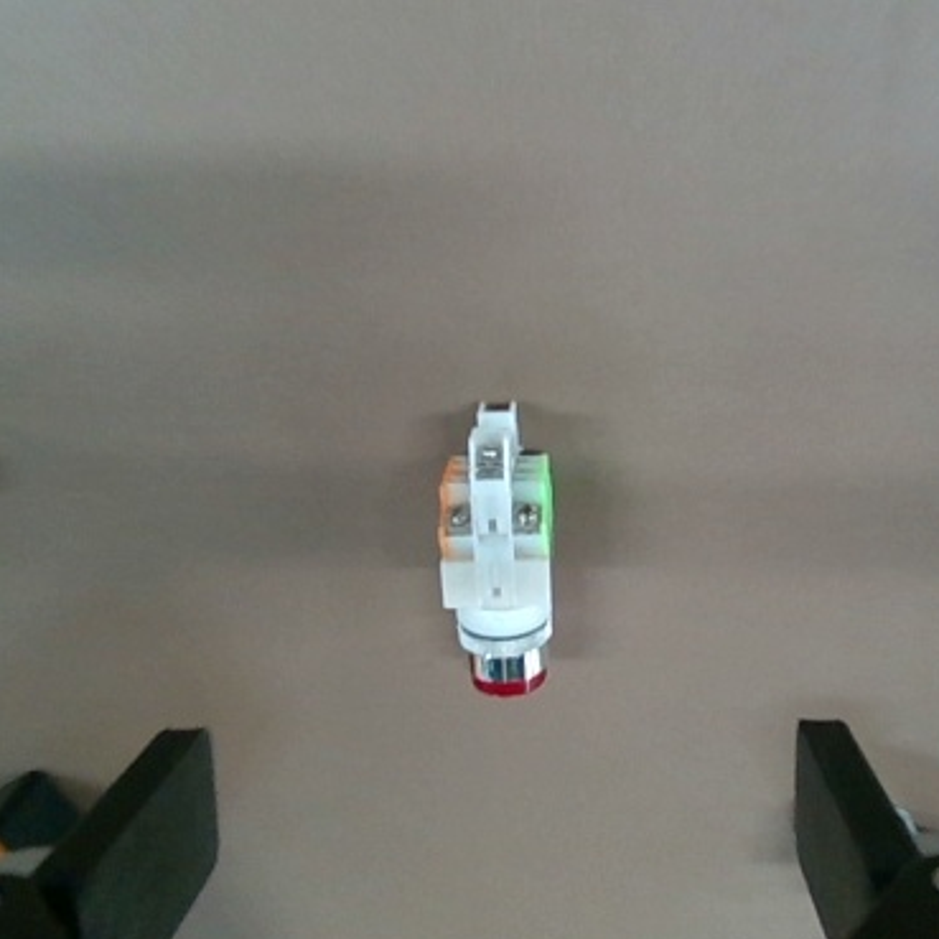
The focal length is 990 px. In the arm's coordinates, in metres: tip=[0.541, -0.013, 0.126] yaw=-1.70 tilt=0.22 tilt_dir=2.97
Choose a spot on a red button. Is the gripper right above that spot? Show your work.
Red button: pixel (497, 568)
Spot straight below the gripper: (539, 472)
Offset right in the picture ≈ -0.011 m
Offset up in the picture ≈ -0.023 m
Picture right, in the arm's axes = (cos(yaw), sin(yaw)) = (cos(-1.70), sin(-1.70)) = (-0.129, -0.992)
Picture up, in the arm's axes = (-sin(yaw), cos(yaw)) = (0.992, -0.129)
Move = offset right × picture right + offset up × picture up = -0.011 × (-0.129, -0.992) + (-0.023) × (0.992, -0.129) = (-0.021, 0.014) m
Target = tip + move = (0.541, -0.013) + (-0.021, 0.014) = (0.520, 0.001) m
Length of the move = √((-0.021)² + 0.014²) = 0.025 m
Lined up (within 0.02 m)? 0.025 ≥ 0.02, so no
